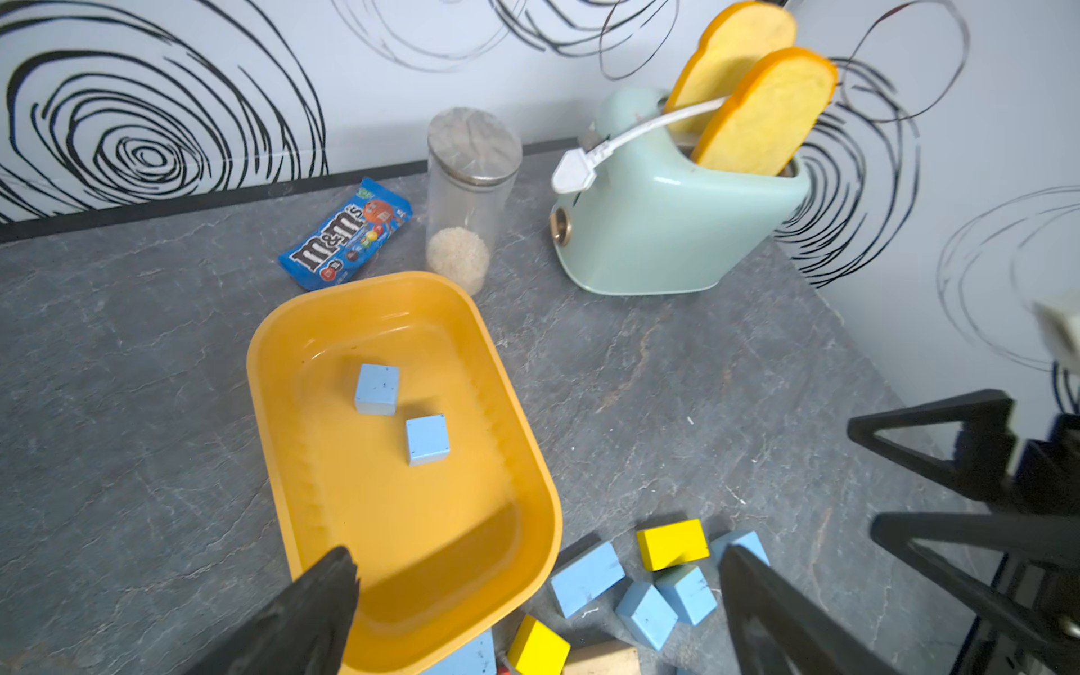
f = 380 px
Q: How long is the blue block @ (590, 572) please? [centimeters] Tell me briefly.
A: 5.9 cm or so.
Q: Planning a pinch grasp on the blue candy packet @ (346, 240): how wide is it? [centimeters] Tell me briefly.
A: About 5.7 cm, judging by the image.
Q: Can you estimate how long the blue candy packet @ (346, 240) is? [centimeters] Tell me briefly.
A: 13.2 cm, roughly.
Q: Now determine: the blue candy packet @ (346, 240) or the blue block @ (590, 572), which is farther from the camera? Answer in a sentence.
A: The blue candy packet sits farther back.
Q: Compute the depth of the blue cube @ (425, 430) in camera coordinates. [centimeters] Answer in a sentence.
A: I'd say 29.6 cm.
